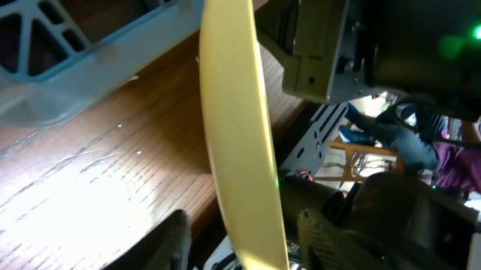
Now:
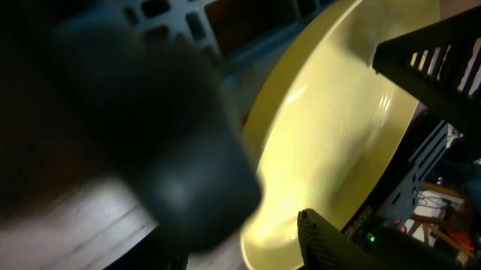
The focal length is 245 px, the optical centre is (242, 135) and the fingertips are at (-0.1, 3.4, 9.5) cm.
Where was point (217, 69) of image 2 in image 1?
[82, 50]
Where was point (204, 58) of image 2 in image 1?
[67, 40]
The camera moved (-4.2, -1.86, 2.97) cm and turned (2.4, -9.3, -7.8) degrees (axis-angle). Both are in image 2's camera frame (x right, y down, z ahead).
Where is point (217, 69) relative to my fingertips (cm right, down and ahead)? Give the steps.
Same point in image 1: (82, 50)
Lens distortion: small
Without the rotation = (82, 50) rotated by (-2.4, 9.3, 7.8) degrees = (146, 51)
Parallax in x = 146 - 217 = -71 px
Pixels from centre = 146 - 242 = -96 px
Depth = (focal length * move right - pixels from centre * move ahead) / parallax = (245 * (-4.2) - (-96) * 2.97) / (-71) = (-1029 - (-285.12)) / (-71) = -743.88 / (-71) = 10.5 cm
Right of the camera = (x - centre x) * depth / focal length = (217 - 242) * 10.5 / 245 = -1.1 cm
Down from the camera = (y - centre y) * depth / focal length = (69 - 135) * 10.5 / 245 = -2.8 cm
Offset = (right, down, depth) - fingertips = (-1.1, -2.8, 10.5) - (-0.1, 3.4, 9.5) = (-1.0, -6.2, 1.0) cm
Between the fingers? no
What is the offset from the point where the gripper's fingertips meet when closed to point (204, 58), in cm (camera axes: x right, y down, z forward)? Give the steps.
Same point in image 1: (67, 40)
Lens distortion: small
Without the rotation = (67, 40) rotated by (-2.4, 9.3, 7.8) degrees = (135, 42)
Parallax in x = 135 - 204 = -69 px
Pixels from centre = 135 - 242 = -107 px
Depth = (focal length * move right - pixels from centre * move ahead) / parallax = (245 * (-4.2) - (-107) * 2.97) / (-69) = (-1029 - (-317.79)) / (-69) = -711.21 / (-69) = 10.3 cm
Right of the camera = (x - centre x) * depth / focal length = (204 - 242) * 10.3 / 245 = -1.6 cm
Down from the camera = (y - centre y) * depth / focal length = (58 - 135) * 10.3 / 245 = -3.2 cm
Offset = (right, down, depth) - fingertips = (-1.6, -3.2, 10.3) - (-0.1, 3.4, 9.5) = (-1.5, -6.6, 0.8) cm
Between the fingers? no
